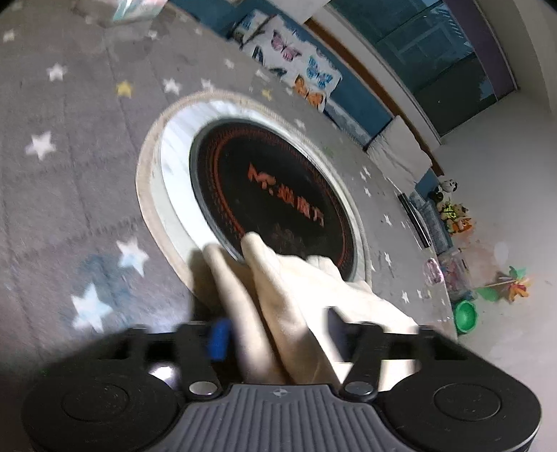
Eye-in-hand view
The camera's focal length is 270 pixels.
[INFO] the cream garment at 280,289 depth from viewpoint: 138 millimeters.
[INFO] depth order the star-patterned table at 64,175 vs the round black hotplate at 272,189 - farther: The round black hotplate.
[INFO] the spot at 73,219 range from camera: 124 millimeters.
